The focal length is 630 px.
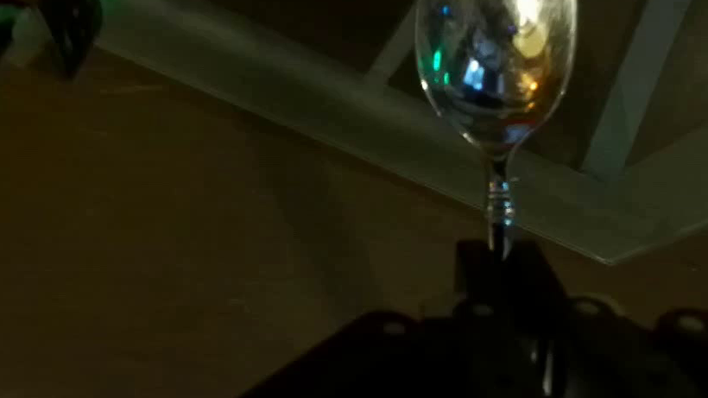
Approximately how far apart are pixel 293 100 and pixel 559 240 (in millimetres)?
262

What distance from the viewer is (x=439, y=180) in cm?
52.0

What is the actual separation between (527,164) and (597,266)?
144mm

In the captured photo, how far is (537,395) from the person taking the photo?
0.302ft

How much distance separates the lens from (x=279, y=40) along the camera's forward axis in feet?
1.434

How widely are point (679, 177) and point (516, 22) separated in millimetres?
344

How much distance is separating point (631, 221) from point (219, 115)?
13.48 inches

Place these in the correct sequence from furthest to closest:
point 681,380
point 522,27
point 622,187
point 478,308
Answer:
point 622,187, point 522,27, point 478,308, point 681,380

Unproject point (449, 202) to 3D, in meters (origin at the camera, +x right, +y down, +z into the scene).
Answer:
(0.082, 0.003, 0.541)

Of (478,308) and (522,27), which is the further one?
(522,27)

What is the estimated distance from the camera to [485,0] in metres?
0.162

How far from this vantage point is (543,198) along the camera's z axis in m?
0.508

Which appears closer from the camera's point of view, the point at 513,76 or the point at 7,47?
the point at 513,76

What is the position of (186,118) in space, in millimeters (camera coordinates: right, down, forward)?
(-129, -62, 501)

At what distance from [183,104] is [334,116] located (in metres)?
0.120

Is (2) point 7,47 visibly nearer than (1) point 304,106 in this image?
Yes

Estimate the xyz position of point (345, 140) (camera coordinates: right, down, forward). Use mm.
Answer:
(-6, -47, 510)

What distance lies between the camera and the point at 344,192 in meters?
0.520

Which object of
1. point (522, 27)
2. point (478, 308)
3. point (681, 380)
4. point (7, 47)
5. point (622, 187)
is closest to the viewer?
point (681, 380)

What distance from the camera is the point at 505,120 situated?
0.166 meters

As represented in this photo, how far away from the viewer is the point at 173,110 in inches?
19.70

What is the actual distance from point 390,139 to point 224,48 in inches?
5.47

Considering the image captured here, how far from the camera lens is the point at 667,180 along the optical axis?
17.73 inches
